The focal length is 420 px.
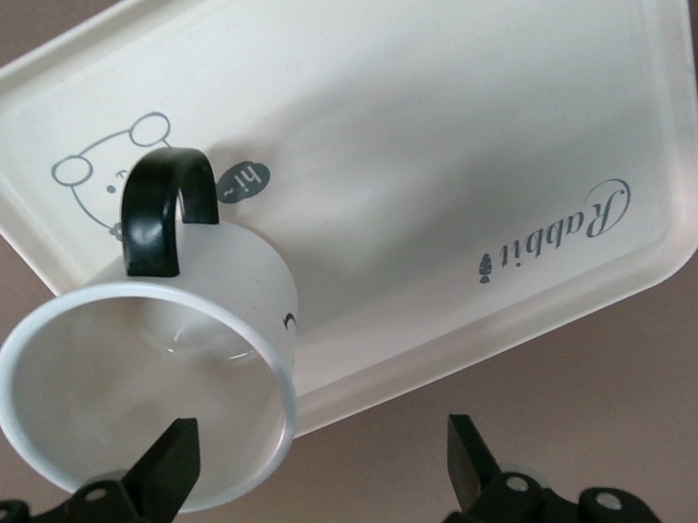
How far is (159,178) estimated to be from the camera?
5.15 inches

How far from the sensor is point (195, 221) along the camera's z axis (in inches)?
7.35

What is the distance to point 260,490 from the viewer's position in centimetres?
27.2

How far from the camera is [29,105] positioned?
0.582 ft

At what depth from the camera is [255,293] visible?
15.2 cm

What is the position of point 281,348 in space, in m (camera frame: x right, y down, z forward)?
(-0.024, 0.028, 0.142)

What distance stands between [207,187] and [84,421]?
104 mm

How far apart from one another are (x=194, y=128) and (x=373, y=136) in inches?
3.14

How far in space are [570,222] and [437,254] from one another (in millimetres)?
71

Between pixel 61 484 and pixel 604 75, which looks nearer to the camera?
pixel 61 484

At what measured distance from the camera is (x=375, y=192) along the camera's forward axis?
20.3 centimetres

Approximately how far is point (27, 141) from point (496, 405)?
11.06 inches

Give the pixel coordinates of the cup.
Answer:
(164, 392)

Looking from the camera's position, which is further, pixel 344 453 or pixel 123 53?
pixel 344 453

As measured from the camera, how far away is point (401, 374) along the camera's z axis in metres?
0.242

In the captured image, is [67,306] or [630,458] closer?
[67,306]

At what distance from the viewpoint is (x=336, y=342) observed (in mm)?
233

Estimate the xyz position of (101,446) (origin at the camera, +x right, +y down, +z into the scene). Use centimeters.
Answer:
(-9.7, 7.0, 16.2)
